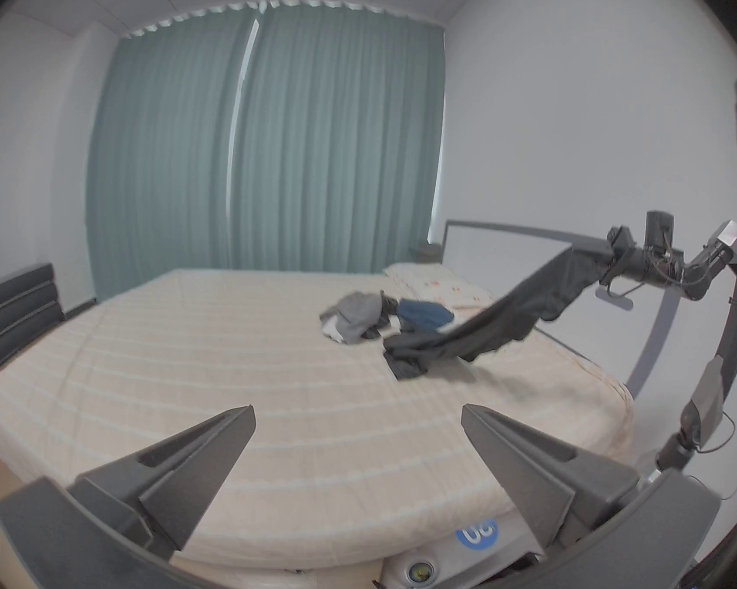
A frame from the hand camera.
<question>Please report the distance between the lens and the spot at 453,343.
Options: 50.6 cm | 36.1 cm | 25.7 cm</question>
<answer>50.6 cm</answer>
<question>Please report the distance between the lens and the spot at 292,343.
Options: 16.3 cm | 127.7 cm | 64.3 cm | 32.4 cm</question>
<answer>64.3 cm</answer>
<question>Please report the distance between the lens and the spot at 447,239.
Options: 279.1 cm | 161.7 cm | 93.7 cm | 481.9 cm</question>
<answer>161.7 cm</answer>
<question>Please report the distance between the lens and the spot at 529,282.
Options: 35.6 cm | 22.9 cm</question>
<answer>35.6 cm</answer>
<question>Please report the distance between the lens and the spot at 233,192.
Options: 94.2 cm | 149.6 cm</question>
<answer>149.6 cm</answer>
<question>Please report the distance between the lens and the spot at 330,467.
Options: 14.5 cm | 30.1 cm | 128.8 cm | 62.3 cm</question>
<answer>30.1 cm</answer>
